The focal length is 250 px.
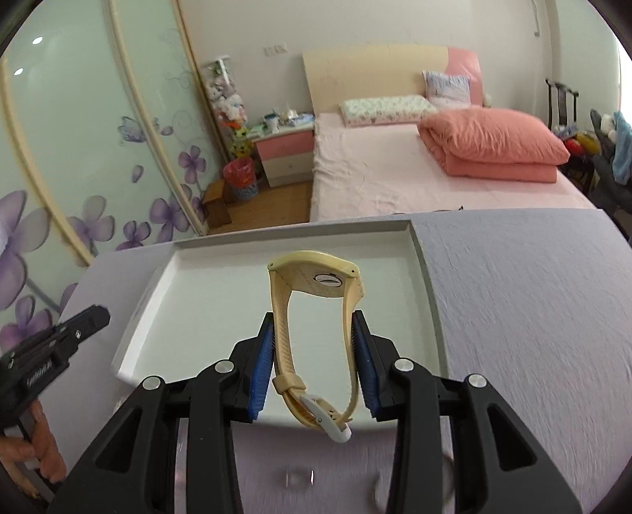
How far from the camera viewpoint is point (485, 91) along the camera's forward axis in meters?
1.466

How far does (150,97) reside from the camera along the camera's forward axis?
1.047 m

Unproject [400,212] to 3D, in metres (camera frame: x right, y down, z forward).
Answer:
(0.279, -0.146, 0.786)

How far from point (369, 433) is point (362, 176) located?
3.186 ft

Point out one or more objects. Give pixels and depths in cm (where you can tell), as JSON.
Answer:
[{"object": "pale yellow watch", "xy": [315, 276], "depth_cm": 11.6}, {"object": "grey tray", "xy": [422, 256], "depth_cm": 21.4}, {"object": "ring", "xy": [298, 476]}]

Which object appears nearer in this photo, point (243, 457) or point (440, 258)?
point (243, 457)

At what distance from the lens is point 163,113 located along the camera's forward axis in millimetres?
1191

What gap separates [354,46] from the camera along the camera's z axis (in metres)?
1.359

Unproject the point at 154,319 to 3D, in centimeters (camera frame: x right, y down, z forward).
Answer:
(-20.3, 7.9, 26.1)

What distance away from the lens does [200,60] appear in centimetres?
141.9

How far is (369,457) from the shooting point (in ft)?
0.442

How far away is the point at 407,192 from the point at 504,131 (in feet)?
1.764

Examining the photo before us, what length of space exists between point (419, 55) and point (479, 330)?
209.3 centimetres

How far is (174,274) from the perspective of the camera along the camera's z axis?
31.2 cm

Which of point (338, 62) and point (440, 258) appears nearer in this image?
point (440, 258)

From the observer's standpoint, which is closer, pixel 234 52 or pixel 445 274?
pixel 445 274

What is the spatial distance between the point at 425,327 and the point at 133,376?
303 millimetres

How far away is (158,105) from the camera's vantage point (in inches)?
44.72
